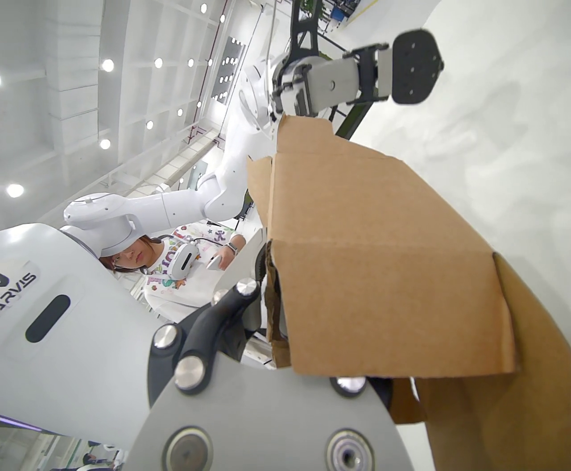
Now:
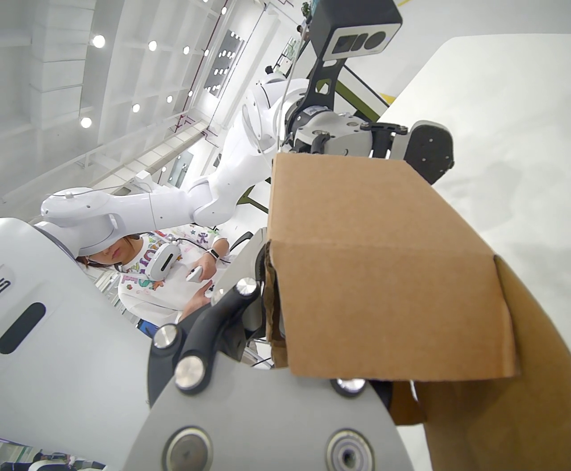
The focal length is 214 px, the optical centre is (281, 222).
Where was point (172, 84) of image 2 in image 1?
[181, 97]
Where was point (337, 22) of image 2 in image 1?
out of view
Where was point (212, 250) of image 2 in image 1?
[230, 244]
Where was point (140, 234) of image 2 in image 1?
[161, 238]
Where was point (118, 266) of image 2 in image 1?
[144, 270]
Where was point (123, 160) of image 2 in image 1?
[143, 176]
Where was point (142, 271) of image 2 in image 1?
[165, 272]
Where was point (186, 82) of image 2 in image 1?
[194, 93]
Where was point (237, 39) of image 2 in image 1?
[238, 45]
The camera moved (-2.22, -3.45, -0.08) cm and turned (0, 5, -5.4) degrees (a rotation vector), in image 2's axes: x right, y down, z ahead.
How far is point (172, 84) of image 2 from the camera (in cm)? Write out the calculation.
Same point in image 1: (181, 97)
Lens distortion: small
With the camera's turn undone = (181, 97) rotated by (0, -5, 5.4) degrees = (170, 81)
Parallax in y = 81 - 84 = -3 px, too small to triangulate
Estimated depth ~ 525.3 cm
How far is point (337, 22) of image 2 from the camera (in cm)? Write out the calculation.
Same point in image 1: out of view, so can't triangulate
Estimated depth ~ 14.4 cm
